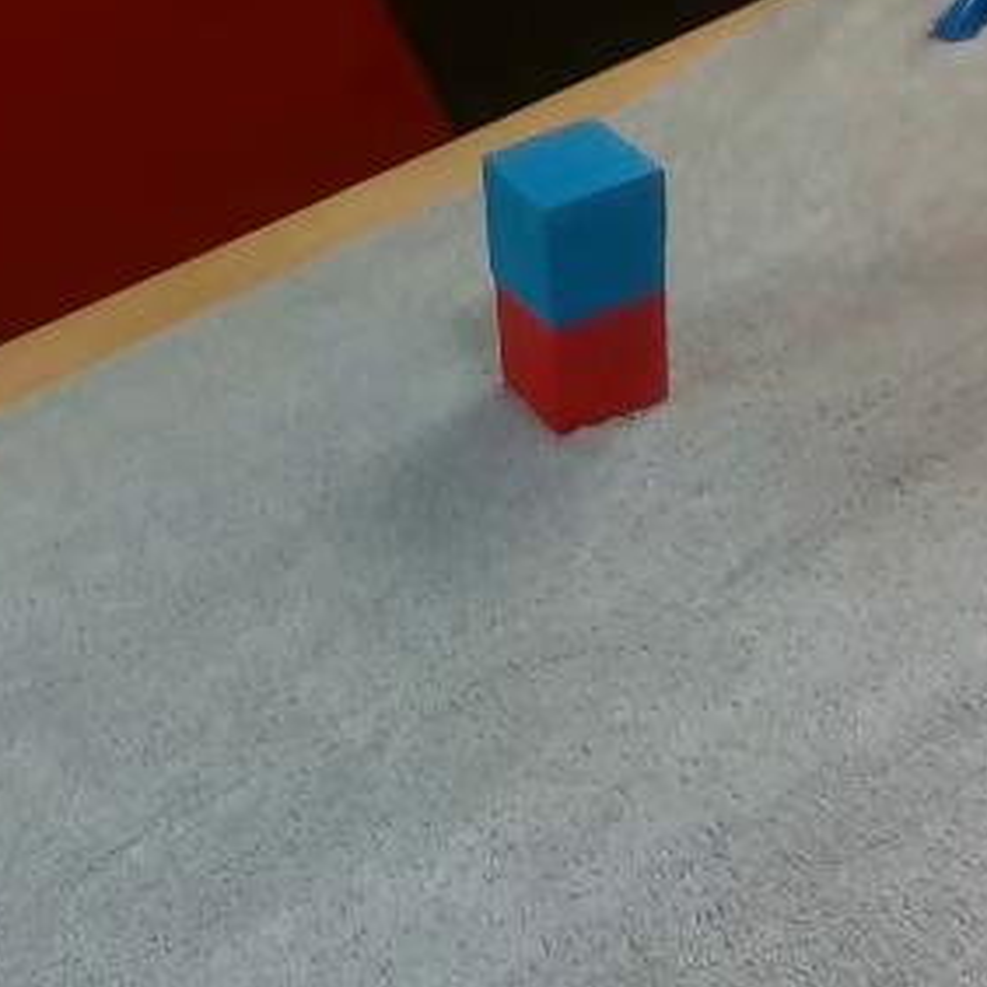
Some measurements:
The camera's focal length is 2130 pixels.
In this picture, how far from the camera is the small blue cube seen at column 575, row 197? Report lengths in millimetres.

583 mm

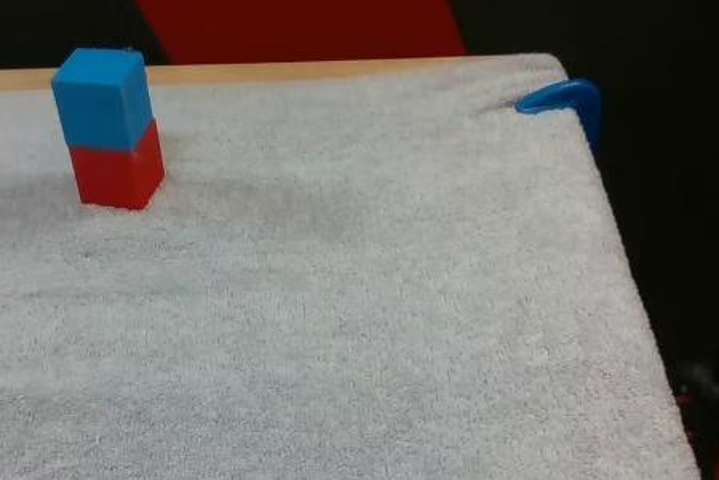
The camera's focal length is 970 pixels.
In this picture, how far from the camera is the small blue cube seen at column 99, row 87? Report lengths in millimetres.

521 mm

